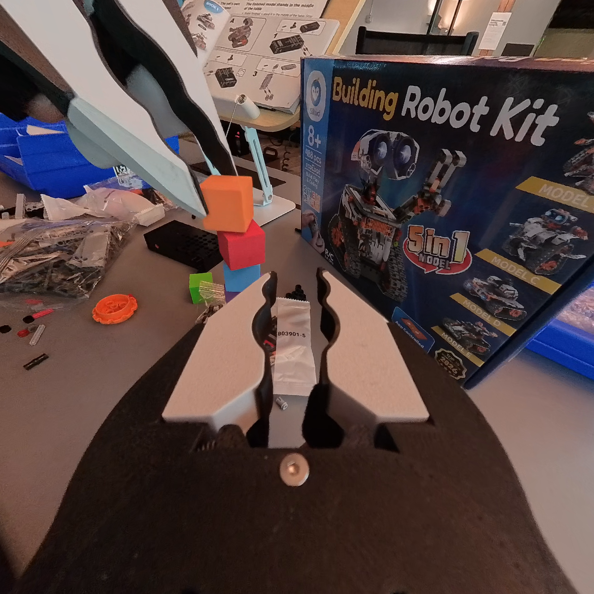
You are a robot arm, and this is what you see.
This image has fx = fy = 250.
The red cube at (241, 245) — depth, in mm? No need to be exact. 159 mm.
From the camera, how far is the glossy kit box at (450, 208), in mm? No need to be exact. 185 mm.
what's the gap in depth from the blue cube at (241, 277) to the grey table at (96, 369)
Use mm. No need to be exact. 41 mm.
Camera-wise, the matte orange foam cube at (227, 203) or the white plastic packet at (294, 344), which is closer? The matte orange foam cube.
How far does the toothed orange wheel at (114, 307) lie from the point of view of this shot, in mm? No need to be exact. 261 mm.
